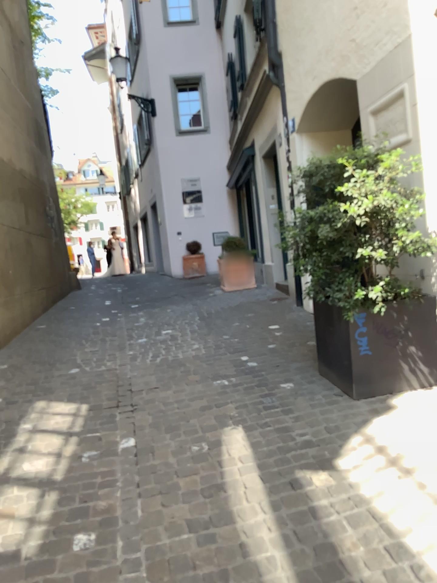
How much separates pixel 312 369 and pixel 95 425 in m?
1.70

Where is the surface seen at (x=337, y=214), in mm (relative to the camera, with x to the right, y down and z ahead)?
(717, -462, 2914)

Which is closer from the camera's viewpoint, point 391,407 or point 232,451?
point 232,451

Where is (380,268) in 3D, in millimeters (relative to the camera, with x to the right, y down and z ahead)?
(979, -128, 2910)

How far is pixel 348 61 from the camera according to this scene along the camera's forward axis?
13.3 feet

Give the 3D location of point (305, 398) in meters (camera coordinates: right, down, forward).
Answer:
(0.57, 0.73, 3.20)

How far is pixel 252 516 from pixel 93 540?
68 cm

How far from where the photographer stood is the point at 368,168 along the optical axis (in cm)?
313

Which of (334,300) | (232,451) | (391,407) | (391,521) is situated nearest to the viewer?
(391,521)

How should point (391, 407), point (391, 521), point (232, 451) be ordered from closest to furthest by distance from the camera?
point (391, 521), point (232, 451), point (391, 407)

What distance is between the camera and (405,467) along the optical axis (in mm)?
2258

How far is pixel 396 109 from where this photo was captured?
3.44 m

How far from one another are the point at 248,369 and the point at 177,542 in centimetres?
209

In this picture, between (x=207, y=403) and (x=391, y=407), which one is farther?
(x=207, y=403)

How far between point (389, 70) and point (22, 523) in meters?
3.63

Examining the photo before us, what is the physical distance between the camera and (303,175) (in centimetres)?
339

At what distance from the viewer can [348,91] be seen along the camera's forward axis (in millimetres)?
4445

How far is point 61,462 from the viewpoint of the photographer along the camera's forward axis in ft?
8.71

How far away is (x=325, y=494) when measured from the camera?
7.00ft

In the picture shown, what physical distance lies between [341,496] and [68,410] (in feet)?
6.77

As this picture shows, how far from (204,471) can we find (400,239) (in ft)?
5.55

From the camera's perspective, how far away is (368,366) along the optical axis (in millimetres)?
3086

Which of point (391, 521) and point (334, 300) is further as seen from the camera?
point (334, 300)
